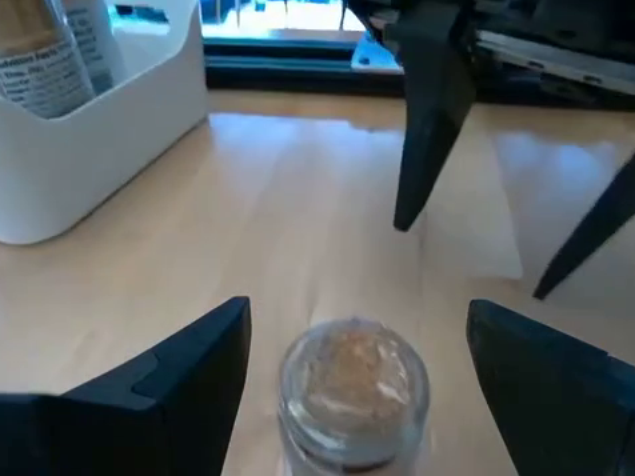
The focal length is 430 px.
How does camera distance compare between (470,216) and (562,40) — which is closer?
(562,40)

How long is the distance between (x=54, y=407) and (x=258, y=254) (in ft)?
0.58

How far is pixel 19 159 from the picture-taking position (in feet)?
0.65

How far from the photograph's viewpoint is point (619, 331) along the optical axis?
177 millimetres

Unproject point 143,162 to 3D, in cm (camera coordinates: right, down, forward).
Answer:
(-11.0, -4.8, 27.0)

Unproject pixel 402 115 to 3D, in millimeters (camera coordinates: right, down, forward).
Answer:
(62, -91, 321)

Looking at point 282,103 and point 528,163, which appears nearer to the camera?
point 528,163

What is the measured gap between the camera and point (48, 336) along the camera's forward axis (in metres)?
0.18

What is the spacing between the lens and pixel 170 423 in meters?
0.06

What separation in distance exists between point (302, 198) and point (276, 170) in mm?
34

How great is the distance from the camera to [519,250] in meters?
0.21

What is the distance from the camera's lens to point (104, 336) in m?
0.18

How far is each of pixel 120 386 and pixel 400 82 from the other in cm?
32.1

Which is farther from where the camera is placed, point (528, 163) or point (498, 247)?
point (528, 163)

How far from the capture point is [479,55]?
0.565 ft

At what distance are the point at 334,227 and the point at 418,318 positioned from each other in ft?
0.23

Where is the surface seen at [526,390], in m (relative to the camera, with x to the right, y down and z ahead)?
(0.039, 0.029, 0.081)

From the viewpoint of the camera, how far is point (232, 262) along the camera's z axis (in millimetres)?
213

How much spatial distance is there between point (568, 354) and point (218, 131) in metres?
0.28

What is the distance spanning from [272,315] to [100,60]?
7.01 inches

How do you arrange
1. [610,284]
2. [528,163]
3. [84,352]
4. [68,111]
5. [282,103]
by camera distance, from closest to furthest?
[84,352] → [610,284] → [68,111] → [528,163] → [282,103]

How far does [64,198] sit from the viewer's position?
222 millimetres

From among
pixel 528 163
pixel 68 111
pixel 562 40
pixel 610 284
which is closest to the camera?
pixel 562 40
